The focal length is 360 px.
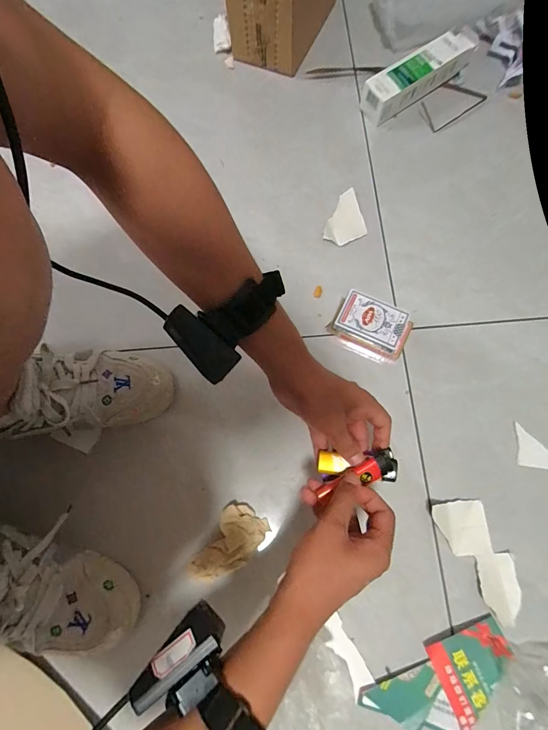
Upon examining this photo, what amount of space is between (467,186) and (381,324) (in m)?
0.303

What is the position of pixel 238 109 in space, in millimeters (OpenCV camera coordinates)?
(-63, -459, 653)

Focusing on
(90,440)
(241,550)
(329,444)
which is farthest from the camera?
(90,440)

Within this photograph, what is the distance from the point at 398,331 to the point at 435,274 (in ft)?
0.433

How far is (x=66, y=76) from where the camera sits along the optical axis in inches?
8.06

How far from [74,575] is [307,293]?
0.456 meters

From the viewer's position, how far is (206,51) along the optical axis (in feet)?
2.232

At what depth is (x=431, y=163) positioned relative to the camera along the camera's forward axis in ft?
1.984

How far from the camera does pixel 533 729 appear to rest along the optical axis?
390 mm

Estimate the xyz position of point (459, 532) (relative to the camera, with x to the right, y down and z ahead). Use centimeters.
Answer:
(22.8, 20.6, 44.7)

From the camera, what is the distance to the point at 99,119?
221 millimetres

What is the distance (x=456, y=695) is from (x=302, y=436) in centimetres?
32.0

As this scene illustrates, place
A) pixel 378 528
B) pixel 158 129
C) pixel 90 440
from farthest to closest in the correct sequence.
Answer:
pixel 90 440, pixel 378 528, pixel 158 129

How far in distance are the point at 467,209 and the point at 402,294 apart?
19.1cm

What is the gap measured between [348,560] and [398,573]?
20.7 centimetres

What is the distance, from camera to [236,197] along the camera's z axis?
0.593m

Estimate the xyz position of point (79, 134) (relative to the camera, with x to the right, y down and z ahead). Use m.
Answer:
(-0.120, -0.143, 0.225)

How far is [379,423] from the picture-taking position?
1.248 ft

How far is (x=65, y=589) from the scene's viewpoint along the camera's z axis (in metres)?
0.393

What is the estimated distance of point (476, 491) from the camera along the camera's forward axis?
46.1 centimetres

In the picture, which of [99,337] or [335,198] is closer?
[99,337]

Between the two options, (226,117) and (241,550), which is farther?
(226,117)

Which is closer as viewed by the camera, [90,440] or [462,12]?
[90,440]
